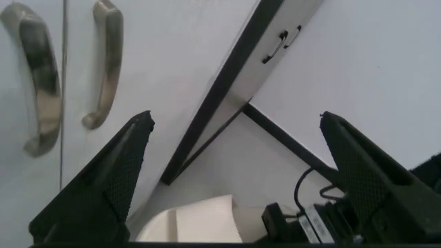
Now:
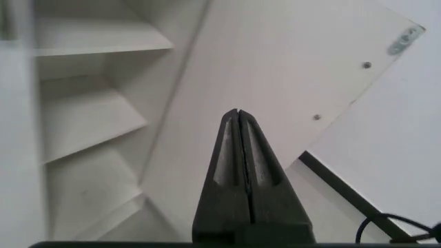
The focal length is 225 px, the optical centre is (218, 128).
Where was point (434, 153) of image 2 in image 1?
[407, 132]
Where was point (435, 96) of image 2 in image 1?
[412, 80]
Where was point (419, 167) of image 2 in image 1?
[393, 145]
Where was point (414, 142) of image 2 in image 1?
[391, 122]
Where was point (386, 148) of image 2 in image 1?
[367, 128]
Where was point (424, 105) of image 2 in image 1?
[402, 88]
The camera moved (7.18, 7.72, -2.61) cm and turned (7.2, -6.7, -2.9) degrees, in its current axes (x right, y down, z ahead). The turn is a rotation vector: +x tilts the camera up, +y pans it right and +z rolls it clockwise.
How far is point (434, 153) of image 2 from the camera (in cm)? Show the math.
Match in image 1: (407, 132)
Lens distortion: small
Without the rotation = (407, 132) rotated by (-7.2, 6.7, 2.9) degrees = (459, 174)
Parallax in x = 459 - 434 = 25 px
Pixels from centre = 459 - 218 = 241 px
Depth = (focal length * move right - pixels from centre * move ahead) / parallax = (225 * 7.18 - 241 * (-2.61)) / 25 = (1615.5 - (-629.01)) / 25 = 2244.51 / 25 = 89.8 cm
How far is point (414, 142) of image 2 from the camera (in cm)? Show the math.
Match in image 1: (391, 122)
Lens distortion: small
Without the rotation = (391, 122) rotated by (-7.2, 6.7, 2.9) degrees = (438, 162)
Parallax in x = 438 - 414 = 24 px
Pixels from centre = 438 - 218 = 220 px
Depth = (focal length * move right - pixels from centre * move ahead) / parallax = (225 * 7.18 - 220 * (-2.61)) / 24 = (1615.5 - (-574.2)) / 24 = 2189.7 / 24 = 91.2 cm
